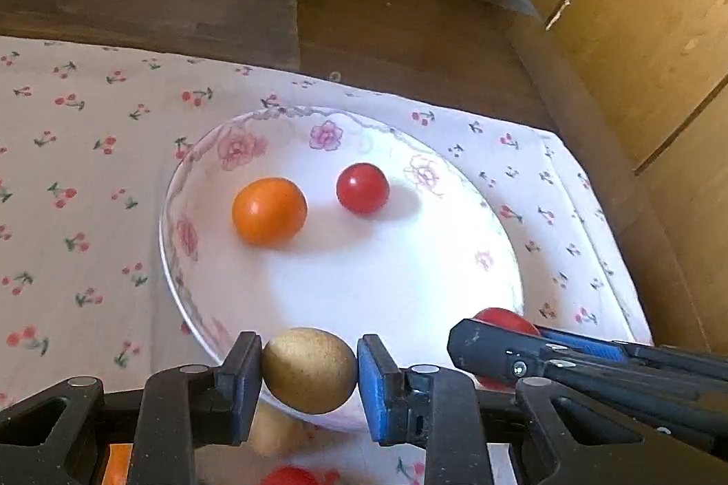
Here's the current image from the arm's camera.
> What's the grasp width for the small orange fruit @ (270, 208) in inches? Leave out the unit.
1.4
> Pick the farther one: the yellowish fruit @ (308, 366) or the red tomato @ (362, 183).
red tomato
> Width of the red tomato @ (362, 183) please. Use inches. Leave out the unit.
1.1
> How far away does the white flowered plate @ (400, 273) sit from the point where this was shot in inches? Leave out the unit.
10.9
